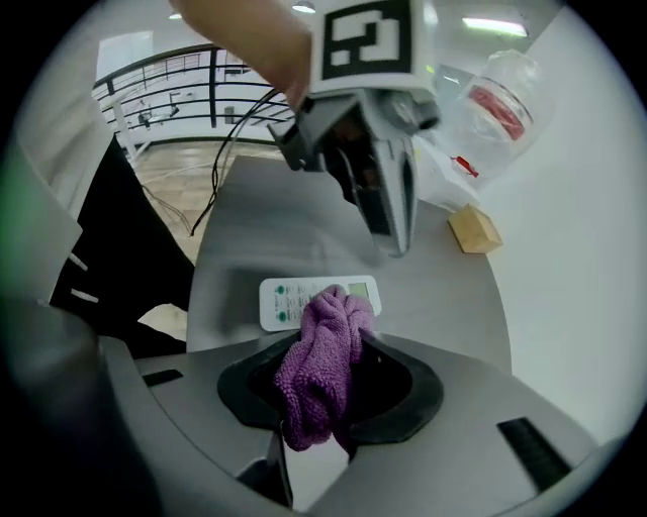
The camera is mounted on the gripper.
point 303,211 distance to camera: 8.5 inches
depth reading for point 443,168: 13.7 inches
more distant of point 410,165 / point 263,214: Point 263,214
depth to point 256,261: 6.4 inches
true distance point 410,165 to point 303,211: 5.9 inches
